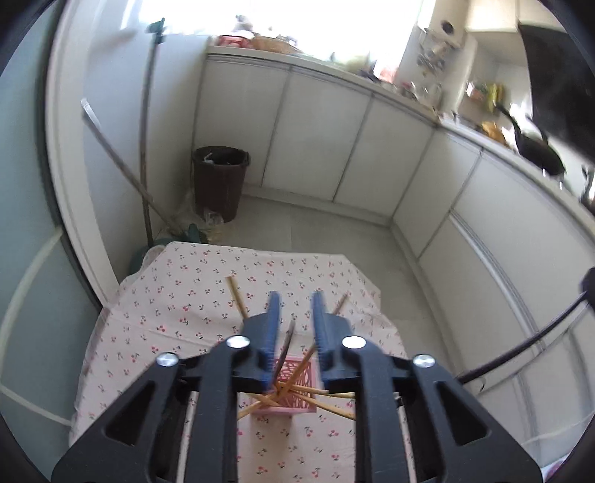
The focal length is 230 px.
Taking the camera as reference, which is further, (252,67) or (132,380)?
(252,67)

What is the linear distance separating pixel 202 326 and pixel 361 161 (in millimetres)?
1063

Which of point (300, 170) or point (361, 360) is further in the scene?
point (300, 170)

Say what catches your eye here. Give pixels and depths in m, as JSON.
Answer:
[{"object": "pale cloth", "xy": [179, 297], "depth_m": 0.393}, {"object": "pink lattice-walled holder", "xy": [308, 375], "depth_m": 0.270}]

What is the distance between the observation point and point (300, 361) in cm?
27.2

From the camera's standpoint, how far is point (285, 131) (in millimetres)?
999

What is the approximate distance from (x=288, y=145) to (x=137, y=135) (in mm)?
713

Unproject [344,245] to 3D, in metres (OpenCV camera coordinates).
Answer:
(0.235, 0.011, 1.141)

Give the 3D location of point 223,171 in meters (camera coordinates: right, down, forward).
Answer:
(-0.285, -0.275, 0.827)

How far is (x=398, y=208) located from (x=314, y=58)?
1136 mm

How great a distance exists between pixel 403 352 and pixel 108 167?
829 millimetres

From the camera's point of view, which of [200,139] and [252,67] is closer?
[252,67]

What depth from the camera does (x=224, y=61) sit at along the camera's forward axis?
0.750 m

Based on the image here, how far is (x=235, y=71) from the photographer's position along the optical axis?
0.790 m

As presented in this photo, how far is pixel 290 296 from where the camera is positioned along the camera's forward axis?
470 millimetres

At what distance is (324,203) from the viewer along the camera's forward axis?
1280 millimetres

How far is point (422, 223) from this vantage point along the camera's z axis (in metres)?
1.054

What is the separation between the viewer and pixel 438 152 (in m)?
0.945
